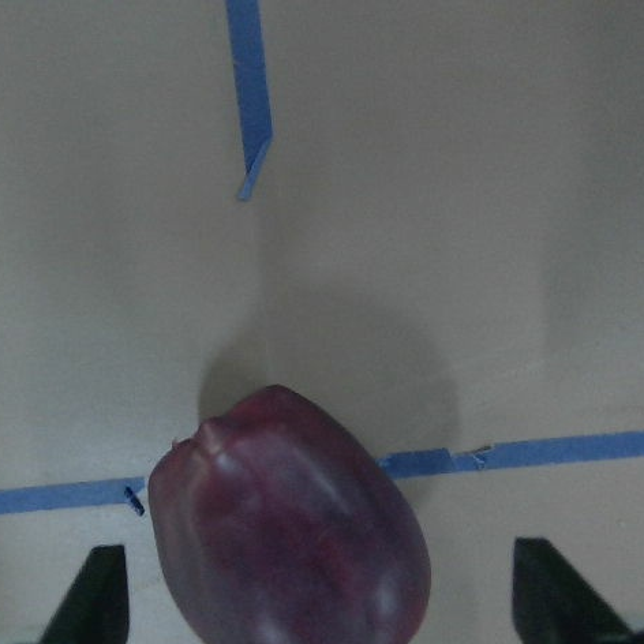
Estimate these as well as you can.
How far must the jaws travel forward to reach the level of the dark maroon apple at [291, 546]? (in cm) 1.2 cm.
